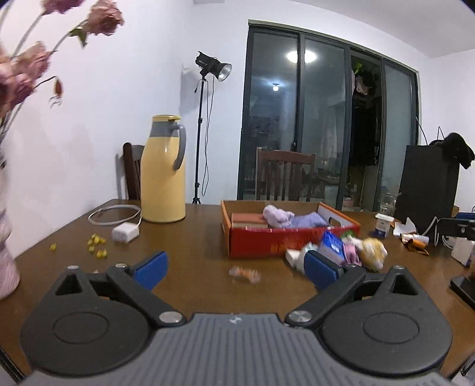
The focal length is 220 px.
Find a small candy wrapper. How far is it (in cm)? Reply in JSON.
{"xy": [244, 273], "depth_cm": 39.0}
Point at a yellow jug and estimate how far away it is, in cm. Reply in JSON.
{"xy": [163, 169], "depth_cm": 59.5}
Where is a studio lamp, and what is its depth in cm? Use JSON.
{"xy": [212, 67], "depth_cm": 165.8}
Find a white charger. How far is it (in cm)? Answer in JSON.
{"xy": [124, 232], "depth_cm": 47.5}
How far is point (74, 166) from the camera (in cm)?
56.8
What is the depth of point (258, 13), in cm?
175.5
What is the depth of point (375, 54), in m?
1.886
